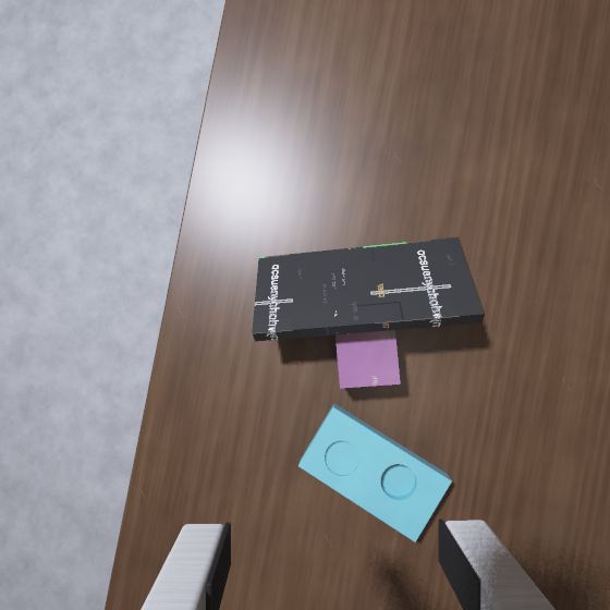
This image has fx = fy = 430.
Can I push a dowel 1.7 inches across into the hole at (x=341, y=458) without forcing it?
no
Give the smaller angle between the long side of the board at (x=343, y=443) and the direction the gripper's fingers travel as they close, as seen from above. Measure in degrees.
32 deg
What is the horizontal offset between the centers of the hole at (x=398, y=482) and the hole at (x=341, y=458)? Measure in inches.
1.8 inches
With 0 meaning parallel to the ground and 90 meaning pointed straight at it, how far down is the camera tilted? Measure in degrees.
83 deg
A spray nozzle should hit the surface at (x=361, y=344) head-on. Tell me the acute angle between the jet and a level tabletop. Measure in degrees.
90 deg
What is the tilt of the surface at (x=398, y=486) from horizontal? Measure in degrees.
0 deg
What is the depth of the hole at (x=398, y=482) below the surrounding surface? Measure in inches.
0.3 inches
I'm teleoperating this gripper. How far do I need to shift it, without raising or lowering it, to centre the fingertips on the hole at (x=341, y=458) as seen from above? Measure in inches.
1.2 inches
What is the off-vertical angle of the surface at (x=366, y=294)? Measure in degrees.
54 deg
